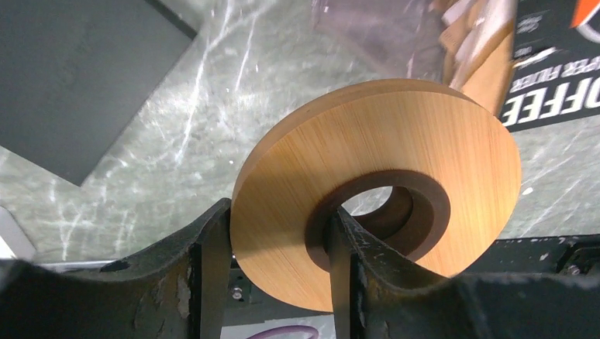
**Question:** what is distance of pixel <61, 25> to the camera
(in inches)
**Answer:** 8.3

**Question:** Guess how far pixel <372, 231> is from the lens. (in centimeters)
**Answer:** 16.0

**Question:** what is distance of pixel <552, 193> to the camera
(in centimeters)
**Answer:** 38.0

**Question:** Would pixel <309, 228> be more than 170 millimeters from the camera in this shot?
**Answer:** No.

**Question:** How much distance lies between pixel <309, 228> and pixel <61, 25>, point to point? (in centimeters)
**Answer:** 21.0

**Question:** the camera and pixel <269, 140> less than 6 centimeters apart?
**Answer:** No.

